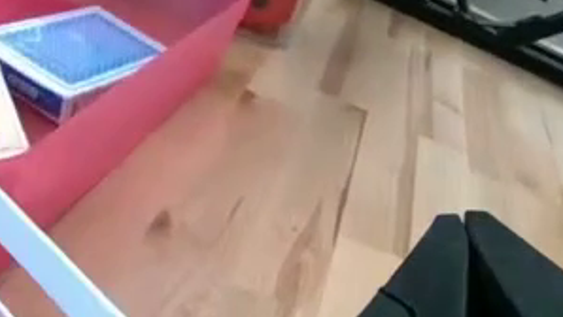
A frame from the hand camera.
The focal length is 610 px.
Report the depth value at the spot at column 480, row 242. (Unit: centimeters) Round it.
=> 9
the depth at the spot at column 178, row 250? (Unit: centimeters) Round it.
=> 30
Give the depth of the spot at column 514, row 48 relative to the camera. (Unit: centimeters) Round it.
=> 70
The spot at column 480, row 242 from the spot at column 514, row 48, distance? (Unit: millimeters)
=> 682
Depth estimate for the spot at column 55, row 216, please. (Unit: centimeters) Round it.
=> 29
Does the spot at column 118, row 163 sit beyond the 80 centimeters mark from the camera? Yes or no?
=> no
